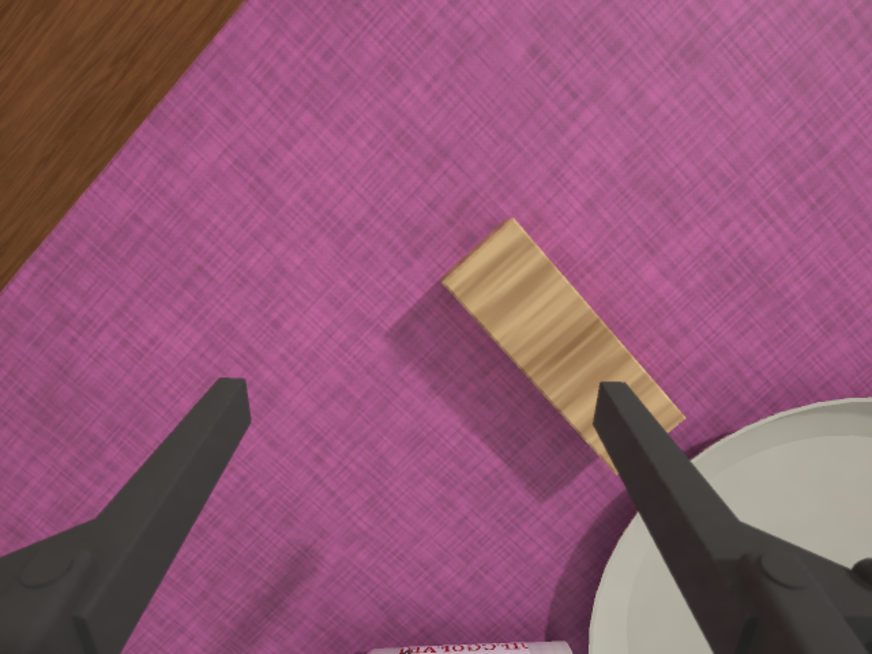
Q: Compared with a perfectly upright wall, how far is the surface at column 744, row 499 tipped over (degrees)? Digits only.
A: 90
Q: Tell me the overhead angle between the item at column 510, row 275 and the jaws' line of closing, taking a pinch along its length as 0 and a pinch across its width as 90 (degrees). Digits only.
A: 47
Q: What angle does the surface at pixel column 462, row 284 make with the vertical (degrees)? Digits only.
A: 90
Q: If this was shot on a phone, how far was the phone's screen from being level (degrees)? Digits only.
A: 10
